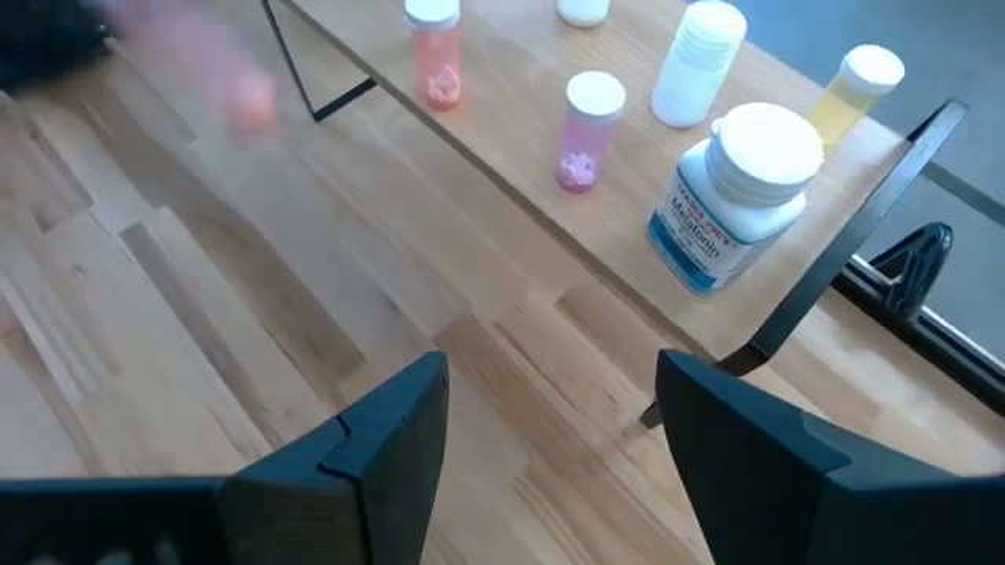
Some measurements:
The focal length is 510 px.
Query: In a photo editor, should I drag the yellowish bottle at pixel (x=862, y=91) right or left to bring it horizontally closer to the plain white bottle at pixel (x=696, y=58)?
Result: left
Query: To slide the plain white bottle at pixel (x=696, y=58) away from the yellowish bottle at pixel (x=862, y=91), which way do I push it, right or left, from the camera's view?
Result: left
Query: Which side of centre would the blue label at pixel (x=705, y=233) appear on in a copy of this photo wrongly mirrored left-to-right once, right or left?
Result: left
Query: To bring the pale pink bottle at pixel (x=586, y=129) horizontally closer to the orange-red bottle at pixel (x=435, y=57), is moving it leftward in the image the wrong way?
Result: no
